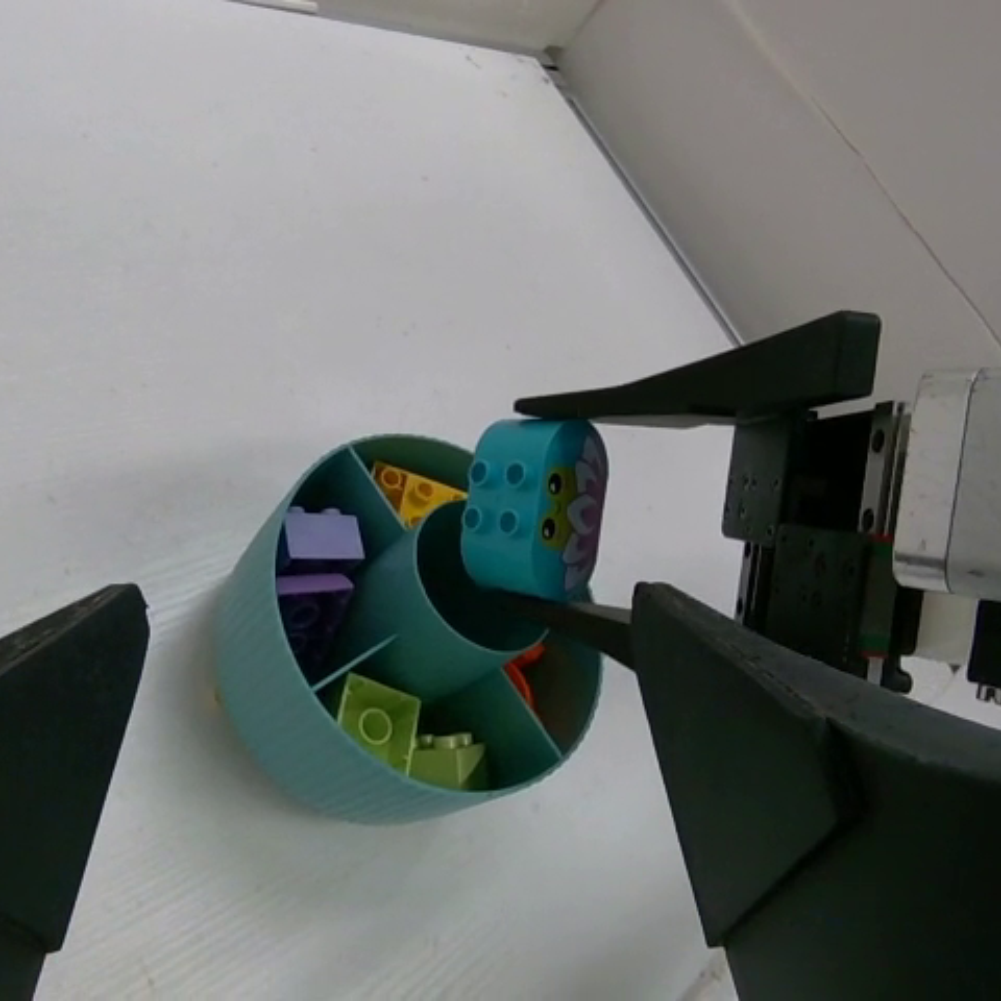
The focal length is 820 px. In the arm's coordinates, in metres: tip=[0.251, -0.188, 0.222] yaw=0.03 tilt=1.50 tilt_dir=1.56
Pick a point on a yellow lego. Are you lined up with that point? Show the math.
Yellow lego: at (411, 484)
Where the gripper would land if it went straight down: (124, 836)
Error right in the image ≈ 0.079 m
Error up in the image ≈ 0.141 m
Image right, in the arm's axes = (cos(yaw), sin(yaw)) = (cos(0.03), sin(0.03)) = (1.000, 0.030)
Image up, in the arm's axes = (-sin(yaw), cos(yaw)) = (-0.030, 1.000)
Move = error right * image right + error up * image up = 0.079 * (1.000, 0.030) + 0.141 * (-0.030, 1.000) = (0.075, 0.143) m
New position = tip + move = (0.251, -0.188) + (0.075, 0.143) = (0.326, -0.045) m
Length of the move = sqrt(0.075^2 + 0.143^2) = 0.161 m
Lined up (within 0.02 m)? 0.161 >= 0.02, so no
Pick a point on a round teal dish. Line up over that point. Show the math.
Round teal dish: at (424, 635)
Where the gripper would land if it went straight down: (124, 836)
Error right in the image ≈ 0.070 m
Error up in the image ≈ 0.056 m
Image right, in the arm's axes = (cos(yaw), sin(yaw)) = (cos(0.03), sin(0.03)) = (1.000, 0.030)
Image up, in the arm's axes = (-sin(yaw), cos(yaw)) = (-0.030, 1.000)
Move = error right * image right + error up * image up = 0.070 * (1.000, 0.030) + 0.056 * (-0.030, 1.000) = (0.068, 0.058) m
New position = tip + move = (0.251, -0.188) + (0.068, 0.058) = (0.319, -0.130) m
Length of the move = sqrt(0.068^2 + 0.058^2) = 0.089 m
Lined up to begin with (within 0.02 m)? 0.089 >= 0.02, so no
